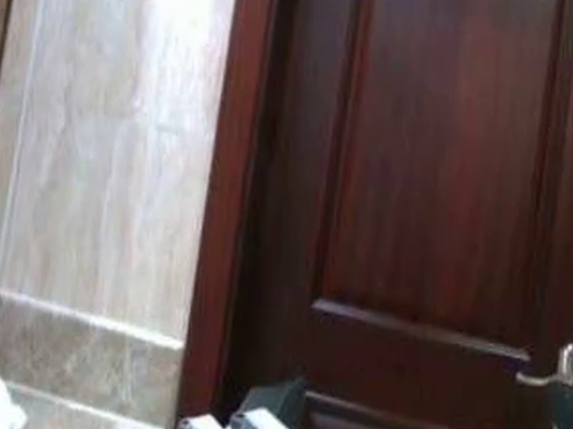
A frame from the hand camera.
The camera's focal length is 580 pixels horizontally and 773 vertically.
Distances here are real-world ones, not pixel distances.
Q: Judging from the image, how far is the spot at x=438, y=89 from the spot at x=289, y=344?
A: ~47.2 centimetres
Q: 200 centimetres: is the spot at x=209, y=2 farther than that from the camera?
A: no
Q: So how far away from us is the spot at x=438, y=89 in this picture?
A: ~109.9 centimetres
